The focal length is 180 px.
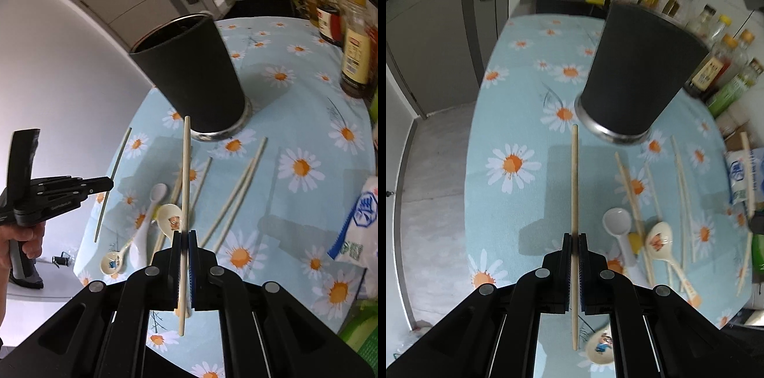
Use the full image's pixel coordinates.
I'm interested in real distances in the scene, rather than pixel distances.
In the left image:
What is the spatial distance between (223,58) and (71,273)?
1544 millimetres

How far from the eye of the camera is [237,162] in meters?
0.234

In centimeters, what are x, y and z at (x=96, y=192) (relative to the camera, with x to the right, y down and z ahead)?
(-13.0, 0.5, 22.7)

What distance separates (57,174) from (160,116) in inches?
48.14

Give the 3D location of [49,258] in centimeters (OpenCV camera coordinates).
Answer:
(-117.8, 58.5, 108.0)

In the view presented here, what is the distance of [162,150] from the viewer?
30.3 centimetres

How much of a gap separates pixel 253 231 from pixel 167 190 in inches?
5.41

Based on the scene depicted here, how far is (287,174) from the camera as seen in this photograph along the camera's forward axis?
0.647 ft

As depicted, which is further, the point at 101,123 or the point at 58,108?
the point at 101,123

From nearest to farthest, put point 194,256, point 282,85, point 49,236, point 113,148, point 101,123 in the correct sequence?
1. point 194,256
2. point 282,85
3. point 49,236
4. point 101,123
5. point 113,148

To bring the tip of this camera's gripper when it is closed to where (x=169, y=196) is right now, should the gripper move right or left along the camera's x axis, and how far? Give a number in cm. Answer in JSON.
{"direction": "left", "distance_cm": 2.6}

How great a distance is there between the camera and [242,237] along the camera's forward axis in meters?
0.199

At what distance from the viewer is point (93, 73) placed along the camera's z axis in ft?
3.569

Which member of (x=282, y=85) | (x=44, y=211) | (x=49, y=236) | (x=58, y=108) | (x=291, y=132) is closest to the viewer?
(x=44, y=211)

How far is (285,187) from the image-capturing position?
0.194 meters

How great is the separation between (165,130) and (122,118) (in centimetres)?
141.8

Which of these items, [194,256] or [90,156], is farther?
[90,156]

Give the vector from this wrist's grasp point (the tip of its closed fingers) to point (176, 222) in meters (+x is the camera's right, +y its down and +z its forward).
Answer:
(-0.014, 0.007, 0.113)

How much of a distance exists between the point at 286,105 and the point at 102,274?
427 mm

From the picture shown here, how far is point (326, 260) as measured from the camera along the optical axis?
144 mm

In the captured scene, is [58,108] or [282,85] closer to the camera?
[282,85]

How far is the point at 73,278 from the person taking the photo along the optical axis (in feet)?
3.405

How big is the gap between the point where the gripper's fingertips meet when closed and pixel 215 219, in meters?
0.100

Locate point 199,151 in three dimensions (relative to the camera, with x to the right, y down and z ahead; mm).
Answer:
(17, -57, 267)

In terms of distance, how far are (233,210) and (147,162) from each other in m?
0.177

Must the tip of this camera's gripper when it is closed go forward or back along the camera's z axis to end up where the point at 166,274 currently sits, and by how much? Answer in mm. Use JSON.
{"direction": "back", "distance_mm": 51}

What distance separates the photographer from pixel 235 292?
63 millimetres
